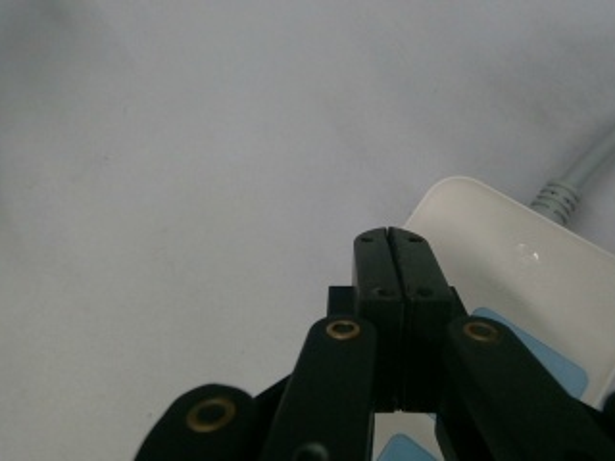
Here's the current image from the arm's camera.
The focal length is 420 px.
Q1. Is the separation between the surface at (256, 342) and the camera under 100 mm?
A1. nope

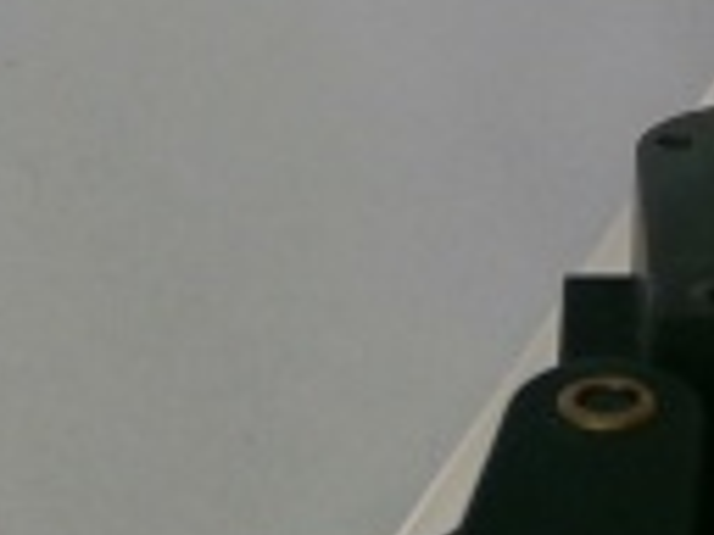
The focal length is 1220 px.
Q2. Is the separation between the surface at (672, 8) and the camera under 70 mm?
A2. nope

